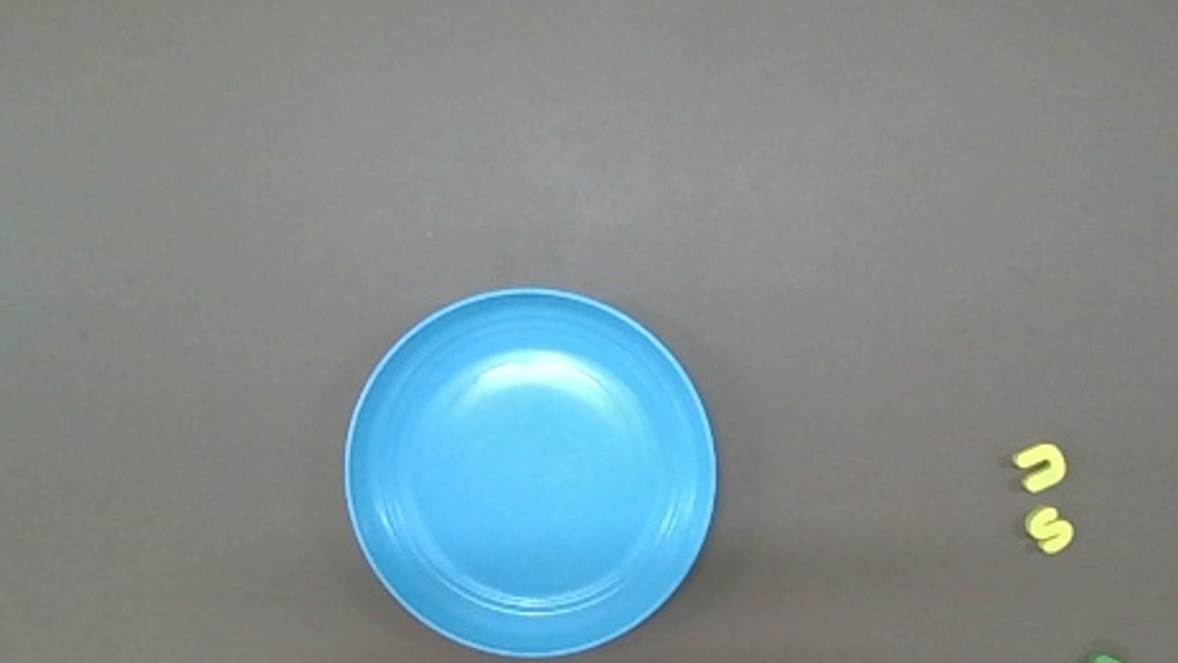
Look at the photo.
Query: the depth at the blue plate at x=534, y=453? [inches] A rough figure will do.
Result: 21 inches
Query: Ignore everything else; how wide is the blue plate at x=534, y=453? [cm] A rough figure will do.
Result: 20 centimeters
